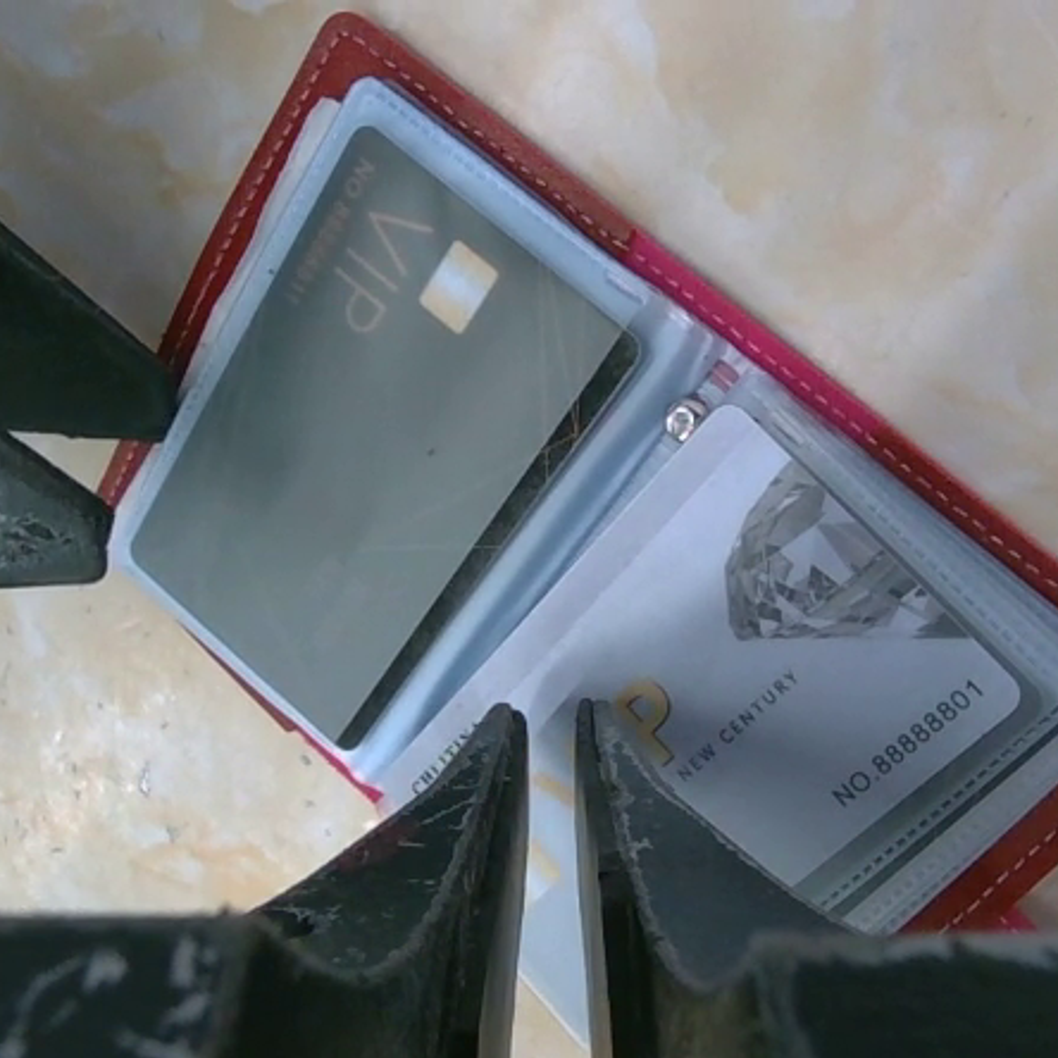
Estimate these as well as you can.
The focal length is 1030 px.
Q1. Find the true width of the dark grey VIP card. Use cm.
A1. 5.4

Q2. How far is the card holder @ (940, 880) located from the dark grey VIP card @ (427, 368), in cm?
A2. 10.2

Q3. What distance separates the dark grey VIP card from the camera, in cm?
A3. 15.3

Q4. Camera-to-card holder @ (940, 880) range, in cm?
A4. 13.8

